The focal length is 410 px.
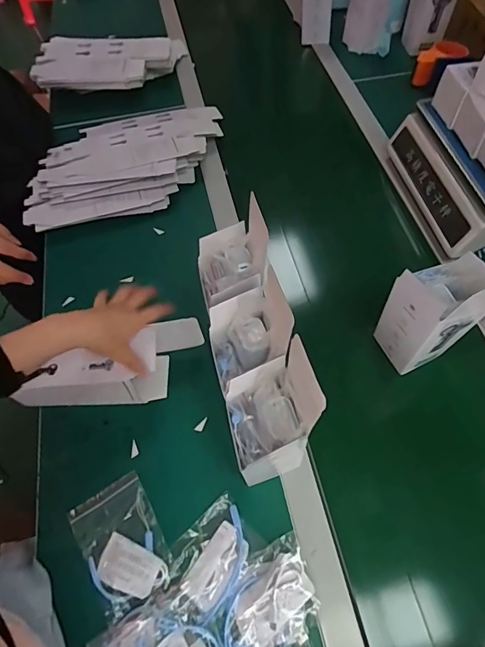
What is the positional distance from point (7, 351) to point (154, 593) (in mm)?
305

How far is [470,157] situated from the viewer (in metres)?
0.611

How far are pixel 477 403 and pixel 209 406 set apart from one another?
18.53 inches

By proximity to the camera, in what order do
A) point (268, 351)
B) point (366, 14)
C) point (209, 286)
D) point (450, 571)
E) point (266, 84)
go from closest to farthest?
point (268, 351)
point (209, 286)
point (450, 571)
point (366, 14)
point (266, 84)

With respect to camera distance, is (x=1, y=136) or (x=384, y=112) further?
(x=384, y=112)

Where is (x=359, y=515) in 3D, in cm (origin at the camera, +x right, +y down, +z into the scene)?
(21.1, 33.9, 75.7)

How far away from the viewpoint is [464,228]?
0.608 m

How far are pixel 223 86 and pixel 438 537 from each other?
3.592ft

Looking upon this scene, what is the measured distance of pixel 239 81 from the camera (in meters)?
1.036

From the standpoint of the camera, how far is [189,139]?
775mm

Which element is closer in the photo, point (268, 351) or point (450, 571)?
point (268, 351)

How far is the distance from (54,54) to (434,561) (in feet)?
4.040

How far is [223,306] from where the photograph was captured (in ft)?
1.433

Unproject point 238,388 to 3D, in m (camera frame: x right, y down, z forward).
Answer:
(-0.003, 0.062, 0.414)

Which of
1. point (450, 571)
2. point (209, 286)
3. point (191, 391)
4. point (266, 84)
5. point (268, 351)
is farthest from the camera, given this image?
point (266, 84)

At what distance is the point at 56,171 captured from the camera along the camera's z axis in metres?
0.735

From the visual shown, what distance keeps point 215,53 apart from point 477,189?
2.386 ft

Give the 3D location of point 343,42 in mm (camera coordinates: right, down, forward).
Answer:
(248, -690, 945)

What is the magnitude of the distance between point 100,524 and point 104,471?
5.9 centimetres

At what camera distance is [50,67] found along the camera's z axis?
0.871m

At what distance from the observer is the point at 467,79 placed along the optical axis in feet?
1.927

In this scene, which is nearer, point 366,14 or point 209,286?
point 209,286

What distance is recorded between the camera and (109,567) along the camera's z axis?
496 millimetres
